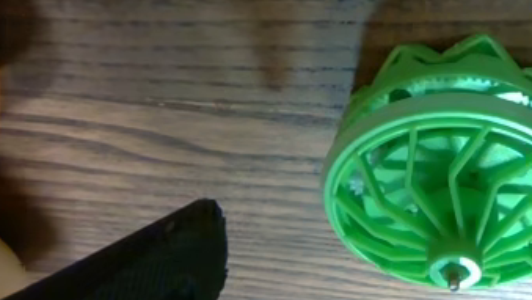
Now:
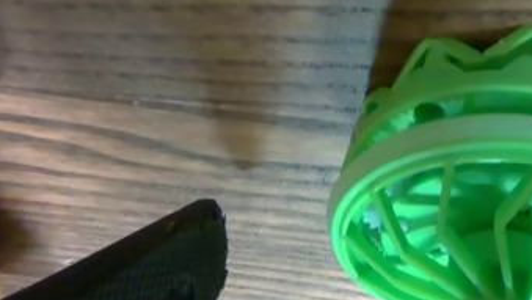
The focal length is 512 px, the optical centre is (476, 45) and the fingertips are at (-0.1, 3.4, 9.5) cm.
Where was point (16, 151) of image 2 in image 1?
[54, 151]
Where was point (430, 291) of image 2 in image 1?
[403, 237]
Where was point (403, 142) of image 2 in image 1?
[378, 116]
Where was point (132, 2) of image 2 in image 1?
[167, 20]
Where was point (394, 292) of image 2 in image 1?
[374, 245]
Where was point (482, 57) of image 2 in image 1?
[441, 57]
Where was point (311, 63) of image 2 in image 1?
[307, 67]
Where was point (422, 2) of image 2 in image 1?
[395, 15]
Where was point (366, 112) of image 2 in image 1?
[351, 104]
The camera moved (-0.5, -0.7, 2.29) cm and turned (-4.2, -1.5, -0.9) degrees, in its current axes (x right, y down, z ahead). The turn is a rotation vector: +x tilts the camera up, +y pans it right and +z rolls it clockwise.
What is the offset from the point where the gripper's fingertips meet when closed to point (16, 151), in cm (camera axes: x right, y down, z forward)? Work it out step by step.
In image 1: (54, 151)
Lens distortion: small
Without the rotation = (54, 151) rotated by (4.2, 1.5, 0.9) degrees = (80, 104)
Shift in x = 80 - 16 = 64 px
Pixels from centre = 80 - 476 = -396 px
Depth = (focal length * move right - pixels from centre * move ahead) / shift = (512 * (-0.5) - (-396) * 2.29) / 64 = (-256 - (-906.84)) / 64 = 650.84 / 64 = 10.2 cm
Right of the camera = (x - centre x) * depth / focal length = (16 - 476) * 10.2 / 512 = -9.2 cm
Down from the camera = (y - centre y) * depth / focal length = (151 - 45) * 10.2 / 512 = 2.1 cm
Offset = (right, down, depth) - fingertips = (-9.2, 2.1, 10.2) - (-0.1, 3.4, 9.5) = (-9.1, -1.3, 0.7) cm
Would closing now pinch that exact spot? no
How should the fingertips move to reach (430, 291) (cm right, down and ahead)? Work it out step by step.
In image 1: (403, 237)
Lens distortion: small
Without the rotation = (403, 237) rotated by (4.2, 1.5, 0.9) degrees = (416, 194)
Shift in y = 194 - 291 = -97 px
Pixels from centre = 194 - 45 = 149 px
Depth = (focal length * move down - pixels from centre * move ahead) / shift = (512 * (-0.7) - 149 * 2.29) / (-97) = (-358.4 - 341.21) / (-97) = -699.61 / (-97) = 7.2 cm
Right of the camera = (x - centre x) * depth / focal length = (430 - 476) * 7.2 / 512 = -0.6 cm
Down from the camera = (y - centre y) * depth / focal length = (291 - 45) * 7.2 / 512 = 3.5 cm
Offset = (right, down, depth) - fingertips = (-0.6, 3.5, 7.2) - (-0.1, 3.4, 9.5) = (-0.5, 0.1, -2.3) cm
Would closing now pinch that exact spot? yes
